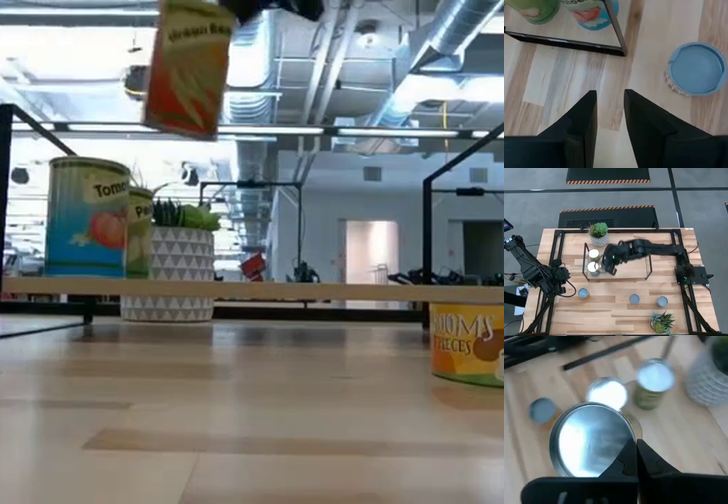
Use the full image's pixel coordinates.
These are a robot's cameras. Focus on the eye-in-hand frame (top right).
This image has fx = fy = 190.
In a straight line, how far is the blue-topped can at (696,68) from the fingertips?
I'd put it at 16.9 centimeters.
